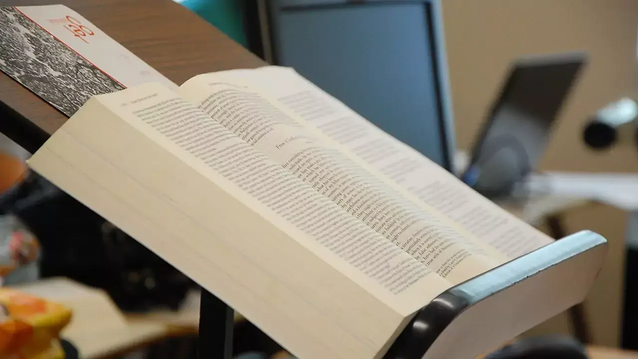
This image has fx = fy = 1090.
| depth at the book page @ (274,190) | 0.653 m |
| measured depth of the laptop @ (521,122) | 1.228 m |
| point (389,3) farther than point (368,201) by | 0.310 m |
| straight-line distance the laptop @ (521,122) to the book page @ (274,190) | 0.633 m |
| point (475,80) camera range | 1.791 m |
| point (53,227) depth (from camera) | 1.017 m |
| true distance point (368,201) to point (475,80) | 1.153 m |
